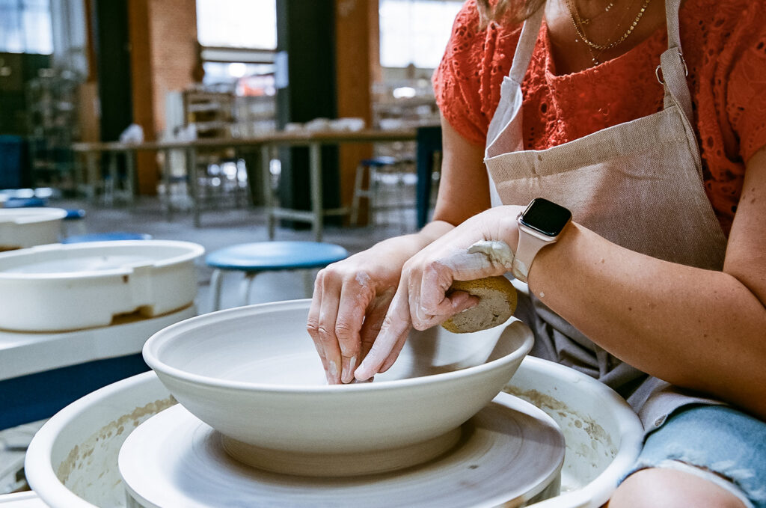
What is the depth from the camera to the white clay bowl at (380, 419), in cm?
55.2
